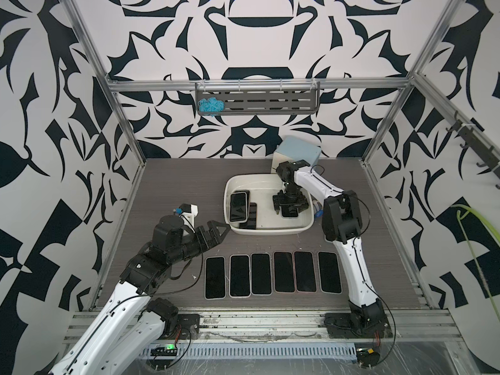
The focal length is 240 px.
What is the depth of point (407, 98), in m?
0.971
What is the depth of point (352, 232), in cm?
65.0
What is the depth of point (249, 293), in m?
0.810
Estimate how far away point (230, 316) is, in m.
0.783
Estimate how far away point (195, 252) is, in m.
0.621
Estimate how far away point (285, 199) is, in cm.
93.4
